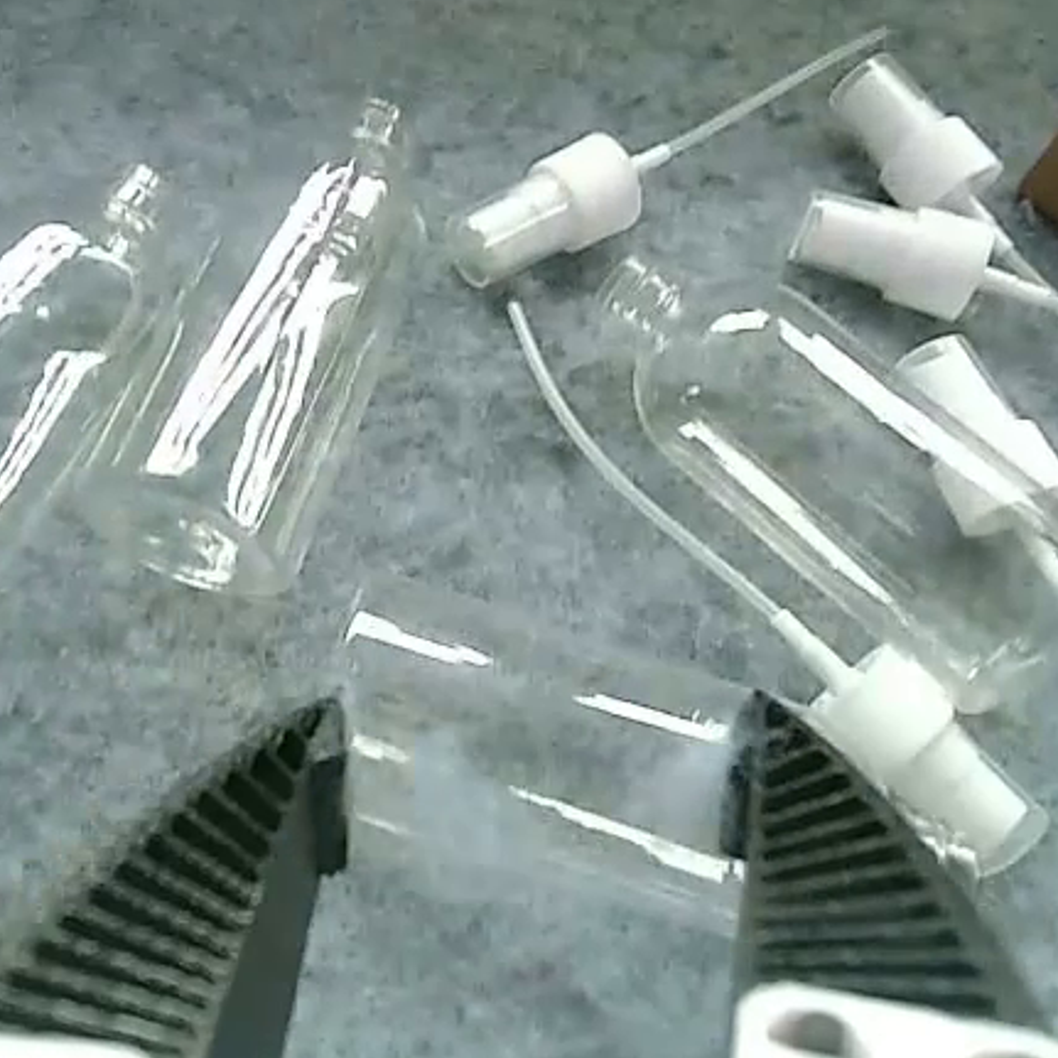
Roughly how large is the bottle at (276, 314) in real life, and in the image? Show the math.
Actual size ≈ 9.2 cm
Edge pixels: (170, 574), (341, 159)
Size in the image = √((341 − 170)² + (574 − 159)²) = 449 px
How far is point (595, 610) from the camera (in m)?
0.224
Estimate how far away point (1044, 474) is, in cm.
22.6
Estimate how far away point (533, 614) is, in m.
0.222
